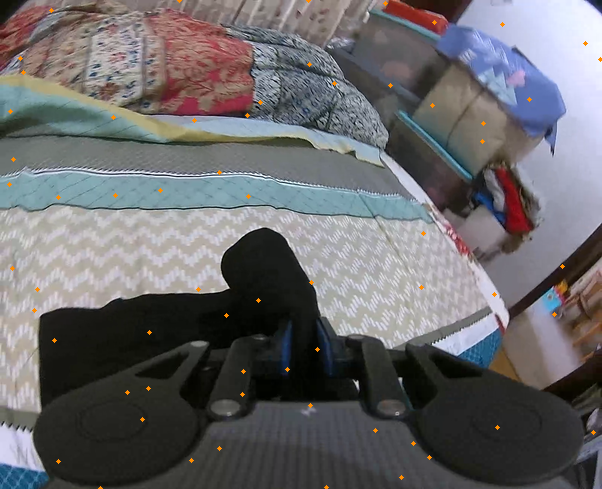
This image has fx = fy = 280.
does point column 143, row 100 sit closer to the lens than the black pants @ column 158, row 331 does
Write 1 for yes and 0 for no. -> 0
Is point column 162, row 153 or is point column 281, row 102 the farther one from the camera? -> point column 281, row 102
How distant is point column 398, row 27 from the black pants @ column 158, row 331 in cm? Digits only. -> 126.0
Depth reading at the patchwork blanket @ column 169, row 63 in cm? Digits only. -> 40.0
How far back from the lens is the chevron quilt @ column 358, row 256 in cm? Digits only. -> 45.3
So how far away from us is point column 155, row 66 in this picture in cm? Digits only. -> 38.4
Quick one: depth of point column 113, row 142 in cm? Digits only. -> 36.7
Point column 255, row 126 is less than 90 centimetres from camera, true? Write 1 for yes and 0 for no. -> 1
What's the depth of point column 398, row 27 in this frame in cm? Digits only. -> 79.9
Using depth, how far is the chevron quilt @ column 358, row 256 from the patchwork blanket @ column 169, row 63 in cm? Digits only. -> 52.1
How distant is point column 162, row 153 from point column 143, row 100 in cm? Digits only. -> 13.8
